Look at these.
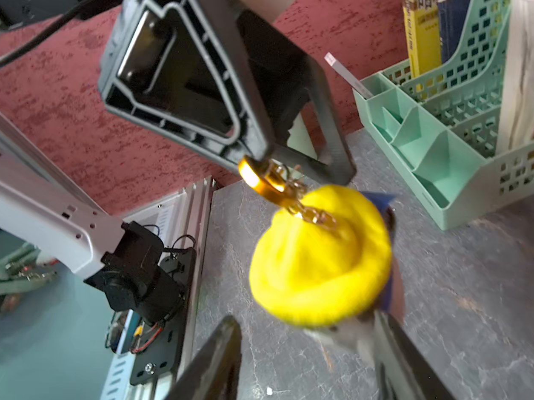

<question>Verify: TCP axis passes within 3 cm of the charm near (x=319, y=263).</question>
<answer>yes</answer>
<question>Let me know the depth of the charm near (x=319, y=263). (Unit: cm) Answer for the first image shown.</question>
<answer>10.2 cm</answer>
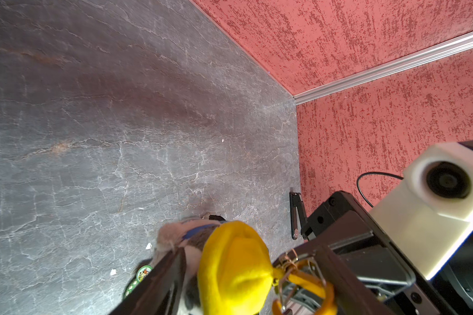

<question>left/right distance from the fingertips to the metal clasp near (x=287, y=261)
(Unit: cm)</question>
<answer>right: 2.1 cm</answer>
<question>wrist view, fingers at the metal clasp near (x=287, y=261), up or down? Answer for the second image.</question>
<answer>down</answer>
